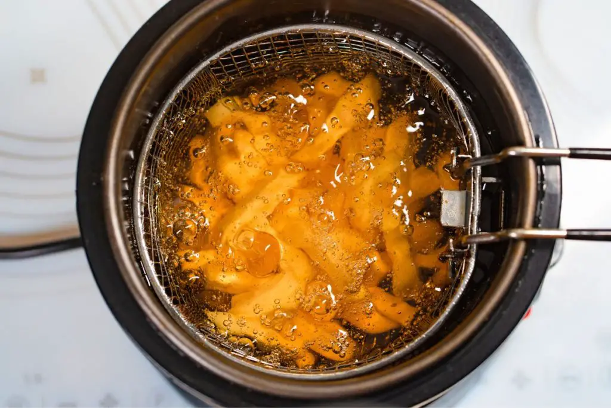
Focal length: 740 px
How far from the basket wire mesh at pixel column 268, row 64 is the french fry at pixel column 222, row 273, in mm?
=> 98 mm
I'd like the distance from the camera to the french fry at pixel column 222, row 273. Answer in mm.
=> 329 mm
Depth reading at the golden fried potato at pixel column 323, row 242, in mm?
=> 328 mm
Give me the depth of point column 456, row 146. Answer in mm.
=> 328 mm
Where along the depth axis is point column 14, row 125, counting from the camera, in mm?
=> 375 mm
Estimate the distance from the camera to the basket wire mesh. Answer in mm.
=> 341 mm
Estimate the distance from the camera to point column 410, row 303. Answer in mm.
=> 328 mm
